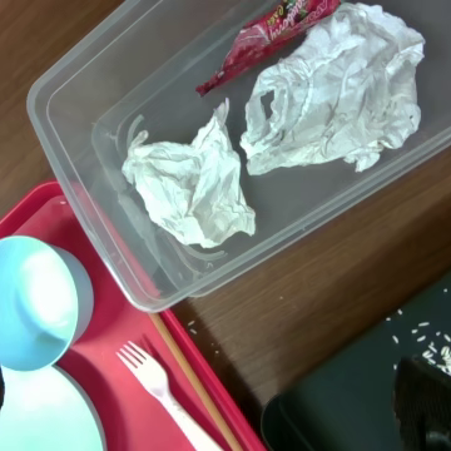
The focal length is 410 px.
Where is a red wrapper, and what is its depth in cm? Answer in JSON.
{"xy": [259, 33], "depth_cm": 32.0}
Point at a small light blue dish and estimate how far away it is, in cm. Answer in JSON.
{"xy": [29, 286], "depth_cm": 39.9}
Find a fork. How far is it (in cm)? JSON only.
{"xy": [143, 365], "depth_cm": 35.9}
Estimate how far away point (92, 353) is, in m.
0.381
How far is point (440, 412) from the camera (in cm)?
7.7
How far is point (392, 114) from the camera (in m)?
0.291
